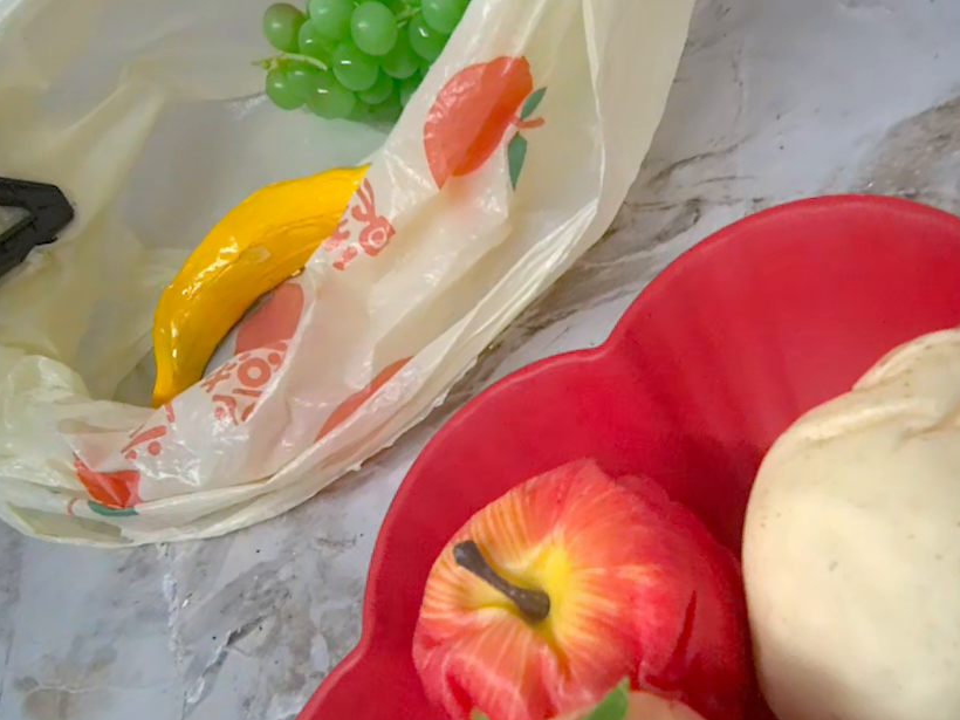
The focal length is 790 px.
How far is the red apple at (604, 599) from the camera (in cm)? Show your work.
Real size ≈ 6.1 cm
Edge pixels: (424, 601), (742, 599)
Size in pixels = √((742 - 424)² + (601 - 599)²) = 318 px
Distance from the camera = focal length × real size / size in pixels = 790 × 6.1 / 318 = 15.2 cm
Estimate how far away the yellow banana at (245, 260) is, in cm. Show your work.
Real size ≈ 10.9 cm
Edge pixels: (154, 359), (329, 171)
Size in pixels = √((329 - 154)² + (359 - 171)²) = 257 px
Distance from the camera = focal length × real size / size in pixels = 790 × 10.9 / 257 = 33.5 cm
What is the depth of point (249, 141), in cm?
42.5
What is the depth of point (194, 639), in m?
0.286
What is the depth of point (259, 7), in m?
0.348
